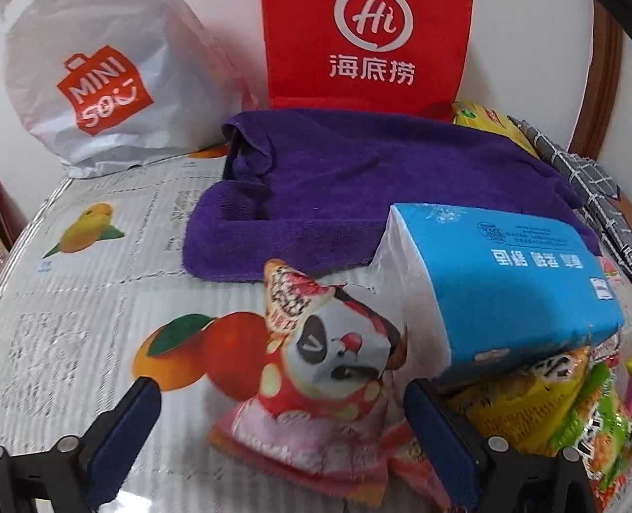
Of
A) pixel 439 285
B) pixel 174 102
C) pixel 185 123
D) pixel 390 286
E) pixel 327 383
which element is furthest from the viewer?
pixel 185 123

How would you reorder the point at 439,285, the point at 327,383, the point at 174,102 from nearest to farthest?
1. the point at 327,383
2. the point at 439,285
3. the point at 174,102

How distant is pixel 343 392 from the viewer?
0.287ft

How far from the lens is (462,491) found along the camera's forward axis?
0.06 meters

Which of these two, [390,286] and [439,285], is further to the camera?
[390,286]

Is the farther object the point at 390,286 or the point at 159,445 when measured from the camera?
the point at 390,286

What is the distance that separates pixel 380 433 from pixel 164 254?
0.17 m

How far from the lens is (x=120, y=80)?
0.684 ft

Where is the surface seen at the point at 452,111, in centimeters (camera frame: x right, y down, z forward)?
(18.0, -19.1, 33.0)

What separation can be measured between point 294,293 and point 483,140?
357 millimetres

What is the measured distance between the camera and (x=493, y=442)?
0.06 m

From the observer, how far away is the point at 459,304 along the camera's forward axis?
104 millimetres

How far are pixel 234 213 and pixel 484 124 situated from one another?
37.0 cm

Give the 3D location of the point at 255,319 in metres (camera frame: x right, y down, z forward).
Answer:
(-0.033, 0.034, 0.160)

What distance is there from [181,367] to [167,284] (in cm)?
5.9

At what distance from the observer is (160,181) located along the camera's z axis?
259 millimetres

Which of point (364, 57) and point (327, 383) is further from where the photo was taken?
point (364, 57)

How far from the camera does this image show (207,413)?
0.12m

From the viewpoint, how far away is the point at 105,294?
0.16 metres

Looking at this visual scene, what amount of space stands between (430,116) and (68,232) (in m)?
0.41

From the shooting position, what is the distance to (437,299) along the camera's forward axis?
0.347 ft

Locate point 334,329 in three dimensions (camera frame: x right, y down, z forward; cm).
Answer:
(0.6, 2.2, 9.0)

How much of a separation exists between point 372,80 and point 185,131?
20.9 cm
